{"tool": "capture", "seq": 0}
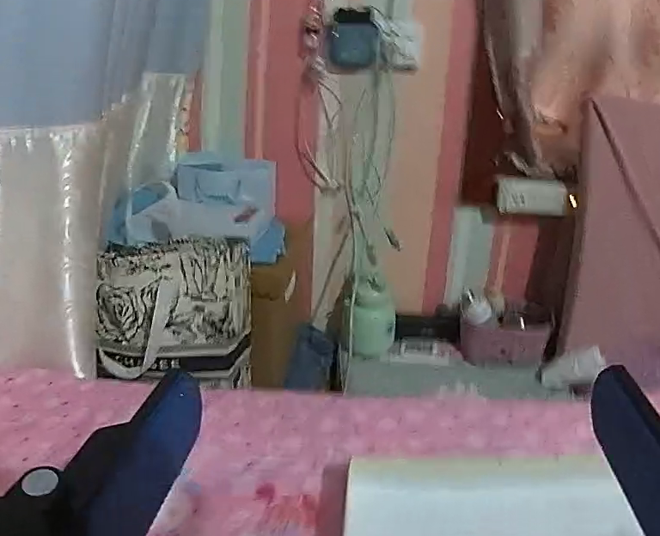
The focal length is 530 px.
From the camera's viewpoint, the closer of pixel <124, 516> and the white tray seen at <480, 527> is pixel <124, 516>.
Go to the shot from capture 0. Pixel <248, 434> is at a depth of 44.4 cm.
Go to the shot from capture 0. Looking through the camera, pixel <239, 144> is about 105.3 cm away.
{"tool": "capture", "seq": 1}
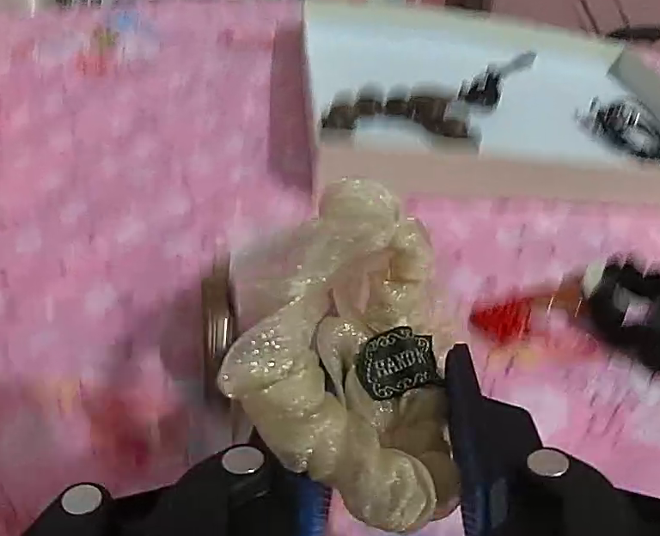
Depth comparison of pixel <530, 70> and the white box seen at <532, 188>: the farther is pixel <530, 70>.
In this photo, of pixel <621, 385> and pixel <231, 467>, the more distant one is pixel <621, 385>.
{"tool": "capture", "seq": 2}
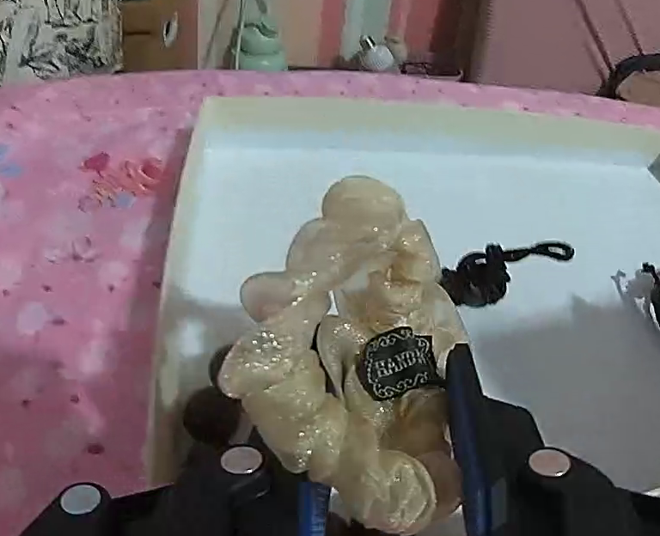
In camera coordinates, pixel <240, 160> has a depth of 29.3 cm.
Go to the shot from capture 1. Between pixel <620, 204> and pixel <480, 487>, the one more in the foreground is pixel <480, 487>.
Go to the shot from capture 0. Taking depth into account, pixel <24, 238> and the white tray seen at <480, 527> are 51.3 cm apart.
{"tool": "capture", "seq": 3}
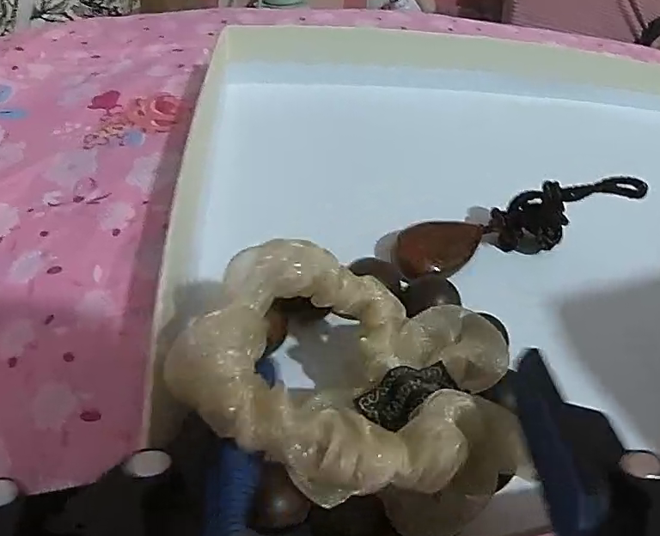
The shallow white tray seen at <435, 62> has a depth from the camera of 26.5 cm.
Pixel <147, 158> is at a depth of 22.3 cm.
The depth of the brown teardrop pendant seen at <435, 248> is 18.2 cm.
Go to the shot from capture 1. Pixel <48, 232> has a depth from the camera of 22.2 cm.
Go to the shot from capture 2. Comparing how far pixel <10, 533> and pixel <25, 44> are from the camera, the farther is pixel <25, 44>.
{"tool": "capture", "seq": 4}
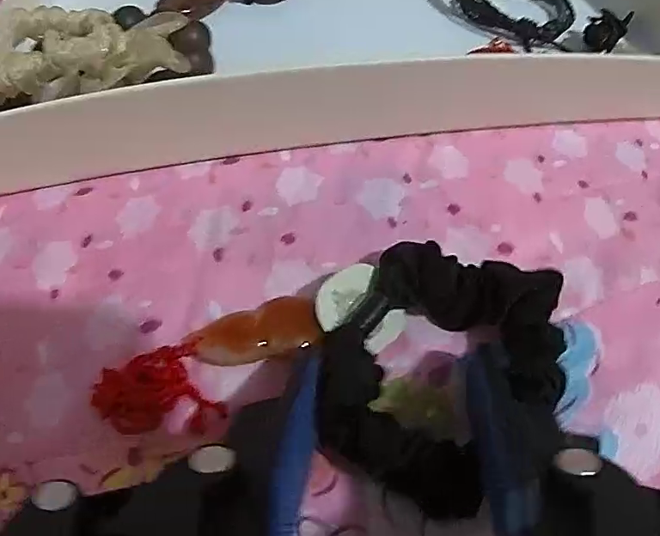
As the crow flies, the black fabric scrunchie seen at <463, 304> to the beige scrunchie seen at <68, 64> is 14.3 cm.
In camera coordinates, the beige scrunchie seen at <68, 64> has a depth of 14.9 cm.
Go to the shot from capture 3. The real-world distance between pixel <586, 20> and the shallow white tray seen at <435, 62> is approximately 78.8 cm.
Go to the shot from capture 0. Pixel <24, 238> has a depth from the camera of 50.2 cm.
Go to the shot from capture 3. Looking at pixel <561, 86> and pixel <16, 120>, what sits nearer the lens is pixel <16, 120>.
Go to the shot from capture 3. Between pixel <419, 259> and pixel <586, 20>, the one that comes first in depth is pixel <419, 259>.
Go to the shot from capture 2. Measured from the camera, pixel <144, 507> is 7.8 cm away.
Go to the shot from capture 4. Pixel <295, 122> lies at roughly 16.7 cm from the camera.
